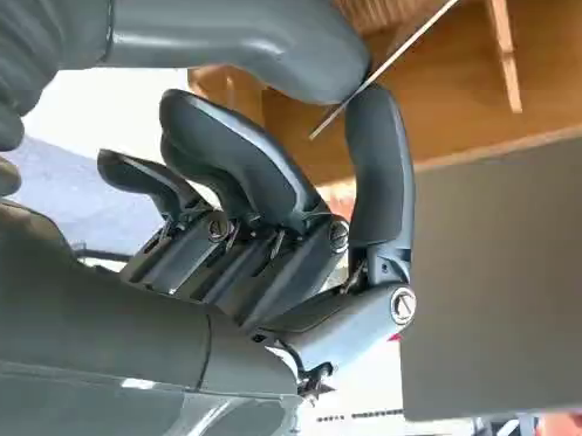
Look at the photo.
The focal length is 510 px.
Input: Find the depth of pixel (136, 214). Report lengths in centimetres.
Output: roughly 304.7 centimetres
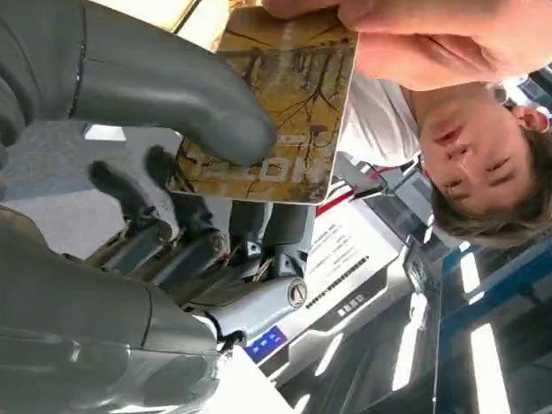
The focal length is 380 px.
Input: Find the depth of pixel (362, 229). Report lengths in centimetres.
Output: roughly 676.1 centimetres
